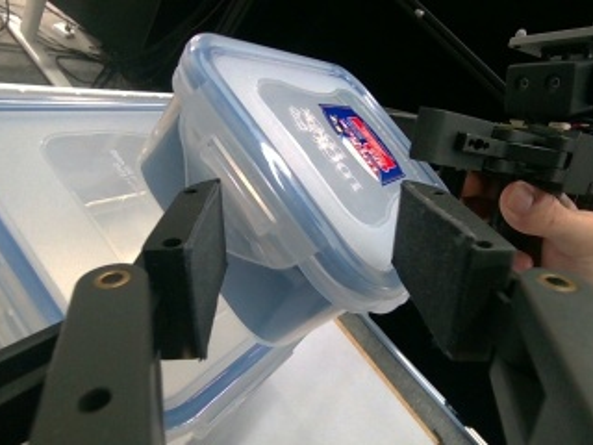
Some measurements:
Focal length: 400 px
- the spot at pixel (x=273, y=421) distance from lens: 16.9 inches.
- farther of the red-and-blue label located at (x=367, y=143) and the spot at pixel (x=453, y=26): The spot at pixel (x=453, y=26).
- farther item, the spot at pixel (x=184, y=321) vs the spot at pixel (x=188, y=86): The spot at pixel (x=188, y=86).
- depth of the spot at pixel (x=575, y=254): 8.5 inches.
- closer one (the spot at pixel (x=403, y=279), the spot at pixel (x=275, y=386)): The spot at pixel (x=403, y=279).
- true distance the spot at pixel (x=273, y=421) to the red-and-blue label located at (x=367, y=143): 13.8 inches.
